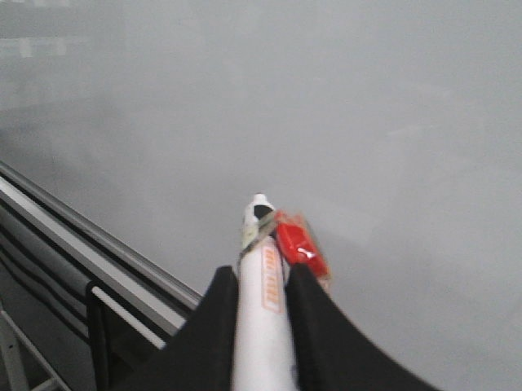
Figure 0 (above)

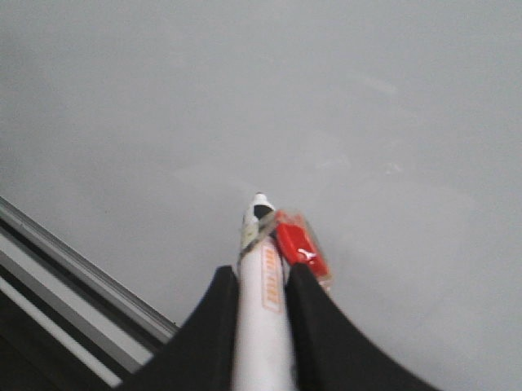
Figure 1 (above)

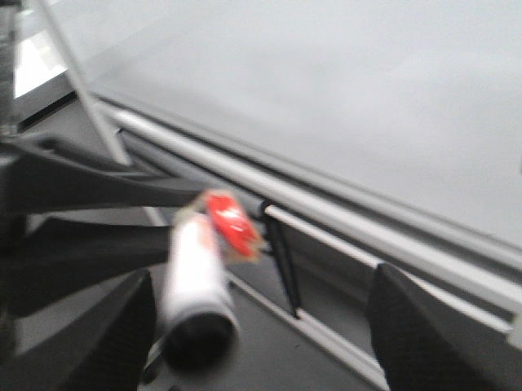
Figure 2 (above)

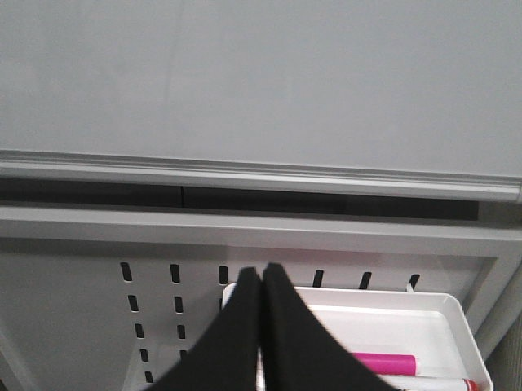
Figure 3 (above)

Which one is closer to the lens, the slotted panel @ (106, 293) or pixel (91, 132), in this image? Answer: pixel (91, 132)
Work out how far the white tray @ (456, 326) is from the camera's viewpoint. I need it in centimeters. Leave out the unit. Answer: 32.3
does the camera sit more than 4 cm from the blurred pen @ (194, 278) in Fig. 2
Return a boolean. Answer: true
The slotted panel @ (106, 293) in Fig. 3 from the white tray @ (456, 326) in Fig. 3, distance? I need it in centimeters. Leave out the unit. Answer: 29.2
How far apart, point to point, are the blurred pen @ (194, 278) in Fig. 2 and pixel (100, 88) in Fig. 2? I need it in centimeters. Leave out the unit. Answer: 68.4
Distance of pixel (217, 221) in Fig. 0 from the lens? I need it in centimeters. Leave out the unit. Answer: 32.9
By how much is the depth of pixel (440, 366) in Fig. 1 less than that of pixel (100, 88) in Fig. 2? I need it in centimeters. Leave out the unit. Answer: 48.5
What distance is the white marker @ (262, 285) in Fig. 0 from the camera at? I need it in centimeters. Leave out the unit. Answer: 10.8
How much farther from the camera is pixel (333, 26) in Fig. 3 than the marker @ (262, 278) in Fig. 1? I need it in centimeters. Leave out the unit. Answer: 10.4
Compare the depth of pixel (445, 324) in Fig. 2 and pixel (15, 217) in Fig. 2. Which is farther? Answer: pixel (15, 217) in Fig. 2
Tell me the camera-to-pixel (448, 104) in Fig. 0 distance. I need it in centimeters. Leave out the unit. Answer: 19.9
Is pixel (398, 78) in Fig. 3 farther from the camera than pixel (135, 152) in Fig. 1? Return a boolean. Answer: false
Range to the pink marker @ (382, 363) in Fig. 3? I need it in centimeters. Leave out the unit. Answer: 29.5
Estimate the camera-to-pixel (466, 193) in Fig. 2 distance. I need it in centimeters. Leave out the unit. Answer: 29.0
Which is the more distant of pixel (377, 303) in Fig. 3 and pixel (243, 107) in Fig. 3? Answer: pixel (377, 303) in Fig. 3
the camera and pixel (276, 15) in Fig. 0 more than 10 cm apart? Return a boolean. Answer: true
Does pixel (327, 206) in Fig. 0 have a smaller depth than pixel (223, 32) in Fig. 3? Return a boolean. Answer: false
